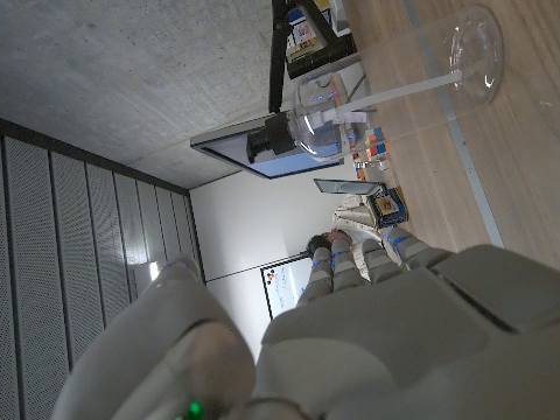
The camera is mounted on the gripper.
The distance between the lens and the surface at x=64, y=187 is 148.6 cm.
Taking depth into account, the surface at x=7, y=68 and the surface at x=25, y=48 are 13.7 cm apart.
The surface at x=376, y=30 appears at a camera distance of 40.6 cm.
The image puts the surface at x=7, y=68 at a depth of 110.8 cm.
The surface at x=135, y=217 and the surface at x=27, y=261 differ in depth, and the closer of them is the surface at x=27, y=261.
